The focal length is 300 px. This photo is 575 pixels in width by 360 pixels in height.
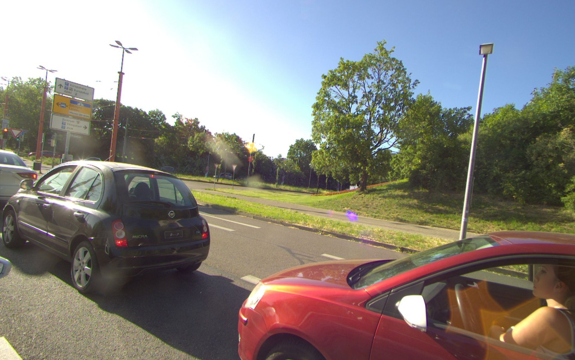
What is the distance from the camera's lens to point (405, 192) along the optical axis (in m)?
21.6

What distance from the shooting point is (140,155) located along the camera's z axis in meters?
68.8

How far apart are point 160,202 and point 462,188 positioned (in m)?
20.0

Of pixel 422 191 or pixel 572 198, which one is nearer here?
pixel 572 198

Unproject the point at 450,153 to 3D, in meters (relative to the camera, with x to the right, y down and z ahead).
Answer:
(10.91, -2.27, 19.93)

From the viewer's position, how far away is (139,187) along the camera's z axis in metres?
4.61

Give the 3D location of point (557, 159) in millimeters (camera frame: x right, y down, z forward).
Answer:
(15056, -1528, 16584)

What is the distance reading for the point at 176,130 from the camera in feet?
242

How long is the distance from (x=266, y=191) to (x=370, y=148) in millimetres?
21191

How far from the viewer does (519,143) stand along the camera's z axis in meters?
18.7

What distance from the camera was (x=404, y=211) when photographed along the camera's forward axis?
18163 mm

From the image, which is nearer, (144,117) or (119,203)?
(119,203)

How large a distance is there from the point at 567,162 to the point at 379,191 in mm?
11041

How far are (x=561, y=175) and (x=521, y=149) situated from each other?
104 inches

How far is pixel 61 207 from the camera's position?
150 inches

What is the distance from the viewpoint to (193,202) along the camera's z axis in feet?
14.4

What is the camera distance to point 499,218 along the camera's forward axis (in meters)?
15.4

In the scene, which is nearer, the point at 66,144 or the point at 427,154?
the point at 427,154

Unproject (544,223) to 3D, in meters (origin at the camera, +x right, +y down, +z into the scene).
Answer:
(12.46, 1.67, 14.38)

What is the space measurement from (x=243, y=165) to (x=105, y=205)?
253ft

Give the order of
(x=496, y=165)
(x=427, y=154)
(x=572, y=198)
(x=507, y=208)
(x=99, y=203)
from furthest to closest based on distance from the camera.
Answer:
(x=427, y=154) → (x=496, y=165) → (x=507, y=208) → (x=572, y=198) → (x=99, y=203)

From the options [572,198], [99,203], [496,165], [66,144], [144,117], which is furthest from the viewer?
[144,117]

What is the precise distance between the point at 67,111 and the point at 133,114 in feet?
160
